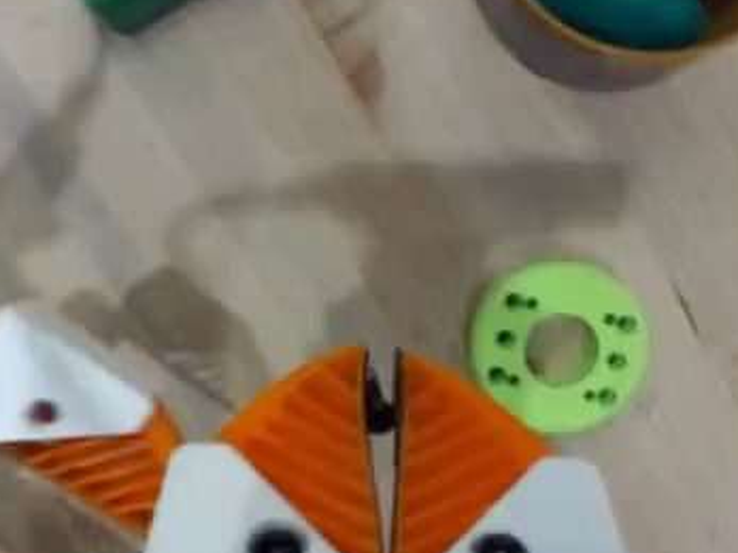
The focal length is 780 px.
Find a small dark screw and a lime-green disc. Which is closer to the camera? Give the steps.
Small dark screw: at (496, 549), depth ~ 14.0 cm
Lime-green disc: at (573, 290), depth ~ 38.5 cm
Comparison: 14.0 < 38.5
Answer: small dark screw
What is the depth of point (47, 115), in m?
0.383
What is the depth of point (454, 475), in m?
0.163
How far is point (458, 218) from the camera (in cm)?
39.6
